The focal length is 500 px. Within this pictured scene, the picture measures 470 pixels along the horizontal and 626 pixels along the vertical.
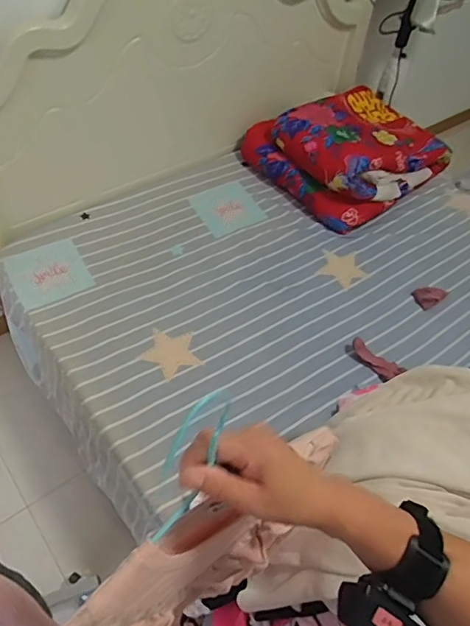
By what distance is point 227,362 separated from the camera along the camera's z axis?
127.2 cm

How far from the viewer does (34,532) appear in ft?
4.661

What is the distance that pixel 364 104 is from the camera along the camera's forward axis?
5.934 ft

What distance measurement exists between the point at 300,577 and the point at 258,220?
1144 millimetres

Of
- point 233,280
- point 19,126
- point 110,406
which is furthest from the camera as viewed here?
point 233,280

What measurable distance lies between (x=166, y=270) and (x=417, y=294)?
0.747m

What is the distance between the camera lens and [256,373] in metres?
1.267

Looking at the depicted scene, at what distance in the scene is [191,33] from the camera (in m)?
1.432

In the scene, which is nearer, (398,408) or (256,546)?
(256,546)

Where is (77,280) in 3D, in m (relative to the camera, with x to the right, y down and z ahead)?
(-0.451, -0.092, 1.443)

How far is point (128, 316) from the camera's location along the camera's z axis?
4.577 ft

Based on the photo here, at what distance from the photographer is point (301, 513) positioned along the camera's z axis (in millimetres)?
377

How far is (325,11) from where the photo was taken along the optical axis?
1.622m

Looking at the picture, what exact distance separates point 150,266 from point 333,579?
106.1 cm

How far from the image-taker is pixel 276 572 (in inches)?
30.30

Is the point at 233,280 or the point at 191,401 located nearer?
the point at 191,401

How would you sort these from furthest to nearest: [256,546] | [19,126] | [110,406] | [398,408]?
[19,126]
[110,406]
[398,408]
[256,546]

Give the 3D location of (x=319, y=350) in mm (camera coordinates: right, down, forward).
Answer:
(220, 97, 1313)

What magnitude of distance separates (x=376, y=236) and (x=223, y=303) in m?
0.579

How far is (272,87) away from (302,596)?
152.9 centimetres

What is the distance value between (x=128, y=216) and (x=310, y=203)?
59.7cm

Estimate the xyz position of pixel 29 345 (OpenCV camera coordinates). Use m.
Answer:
(-0.571, 0.091, 1.394)
